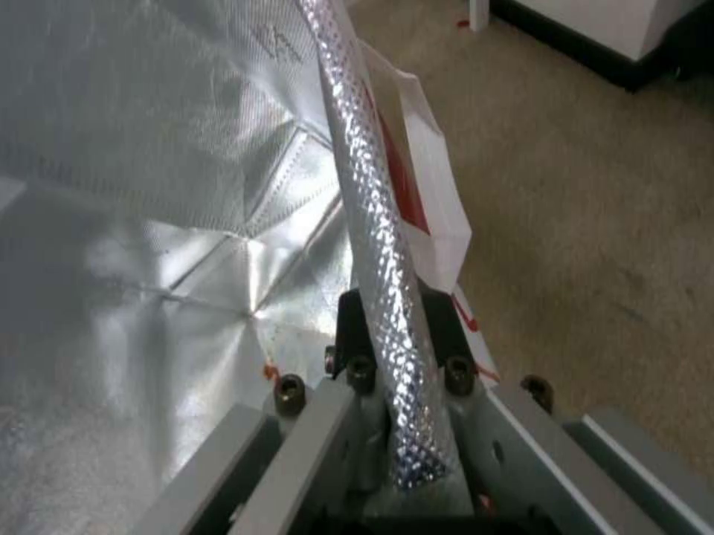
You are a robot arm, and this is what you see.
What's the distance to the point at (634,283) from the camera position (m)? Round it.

about 0.58 m

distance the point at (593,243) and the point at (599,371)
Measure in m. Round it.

about 0.19 m

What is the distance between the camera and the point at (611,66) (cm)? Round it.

about 79 cm

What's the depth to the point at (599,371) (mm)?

about 525 mm

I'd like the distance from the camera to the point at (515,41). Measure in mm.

about 959 mm

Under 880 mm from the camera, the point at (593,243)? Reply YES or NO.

YES

